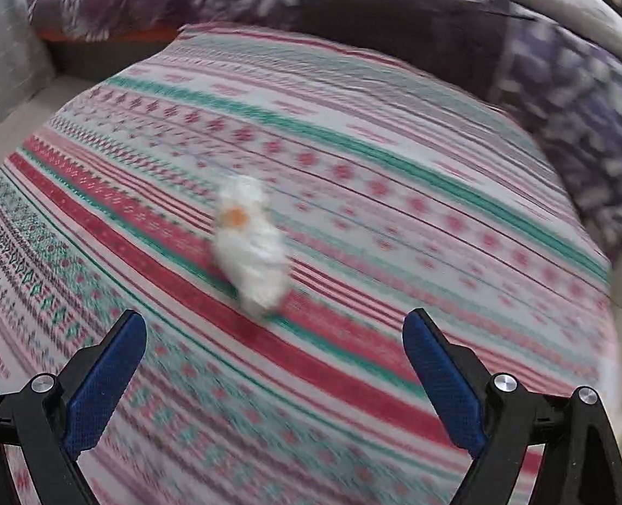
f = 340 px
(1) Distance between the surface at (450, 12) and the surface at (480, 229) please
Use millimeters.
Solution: approximately 261 mm
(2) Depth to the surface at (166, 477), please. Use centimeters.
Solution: approximately 13.8 cm
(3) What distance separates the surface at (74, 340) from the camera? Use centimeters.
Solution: approximately 17.3 cm
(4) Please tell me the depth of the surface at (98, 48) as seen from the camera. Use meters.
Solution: approximately 0.643 m
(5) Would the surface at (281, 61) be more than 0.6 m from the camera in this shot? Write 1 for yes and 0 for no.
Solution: 0
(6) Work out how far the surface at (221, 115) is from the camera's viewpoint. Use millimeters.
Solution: approximately 261 mm
